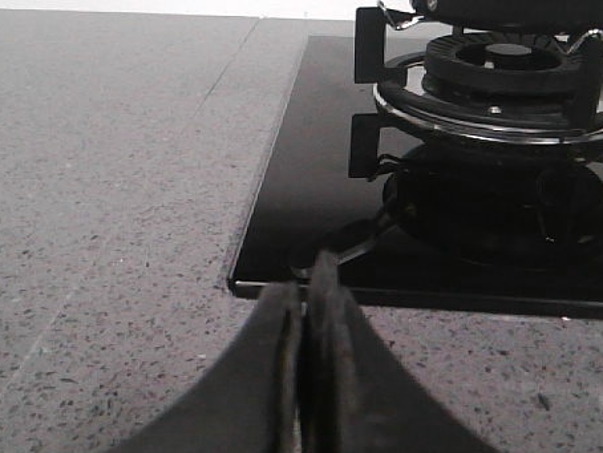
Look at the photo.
Input: What's the camera's distance to pixel column 559, row 5? A rough figure will do. Tell me briefly.
Output: I'd say 13 inches.
Input: What's the camera's distance to pixel column 488, row 162? A rough figure will do. Tell me briefly.
Output: I'd say 14 inches.
Input: What's the camera's distance to pixel column 567, row 263? A rough figure will do. Tell me briefly.
Output: I'd say 10 inches.
Input: What's the camera's distance to pixel column 403, row 263? A rough figure will do. Tell me briefly.
Output: I'd say 10 inches.
